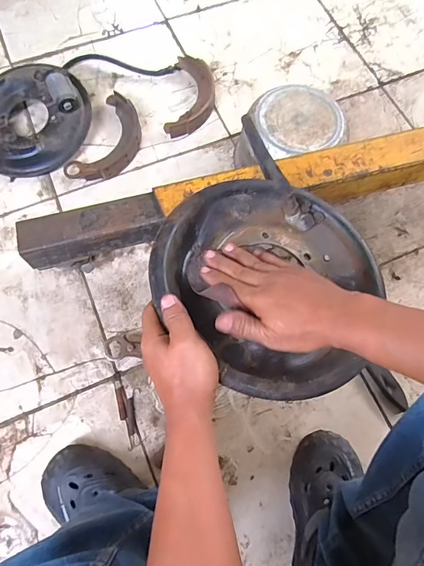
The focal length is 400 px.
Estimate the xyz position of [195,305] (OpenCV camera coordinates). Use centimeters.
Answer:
(-1.9, 2.5, 45.0)

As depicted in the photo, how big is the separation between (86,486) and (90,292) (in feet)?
1.098

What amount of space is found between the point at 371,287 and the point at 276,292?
0.158 m

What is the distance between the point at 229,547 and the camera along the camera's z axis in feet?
0.966

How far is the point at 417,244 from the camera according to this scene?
32.50 inches

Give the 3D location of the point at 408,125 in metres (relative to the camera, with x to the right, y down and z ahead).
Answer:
(0.451, -0.360, 0.925)

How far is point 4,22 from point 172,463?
45.16 inches

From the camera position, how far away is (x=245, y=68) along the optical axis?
97.0 centimetres

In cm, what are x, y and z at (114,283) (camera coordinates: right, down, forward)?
(-18.9, 0.2, 78.1)

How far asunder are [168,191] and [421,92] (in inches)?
27.96

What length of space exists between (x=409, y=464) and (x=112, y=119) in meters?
0.863

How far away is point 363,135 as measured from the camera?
91.7 cm

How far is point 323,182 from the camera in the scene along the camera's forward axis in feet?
2.204

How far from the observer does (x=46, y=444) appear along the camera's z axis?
2.242 feet

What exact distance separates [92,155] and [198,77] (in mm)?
303

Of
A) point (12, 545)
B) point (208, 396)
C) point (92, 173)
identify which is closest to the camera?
point (208, 396)

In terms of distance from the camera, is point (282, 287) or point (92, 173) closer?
point (282, 287)

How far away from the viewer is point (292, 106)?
778 mm

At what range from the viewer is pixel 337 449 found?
0.639 metres

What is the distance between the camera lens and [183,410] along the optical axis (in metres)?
0.351

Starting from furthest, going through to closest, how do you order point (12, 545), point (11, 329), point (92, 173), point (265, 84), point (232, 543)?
point (265, 84) > point (92, 173) > point (11, 329) > point (12, 545) > point (232, 543)

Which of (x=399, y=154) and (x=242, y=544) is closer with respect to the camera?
(x=242, y=544)

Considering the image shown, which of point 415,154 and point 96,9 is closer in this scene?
point 415,154
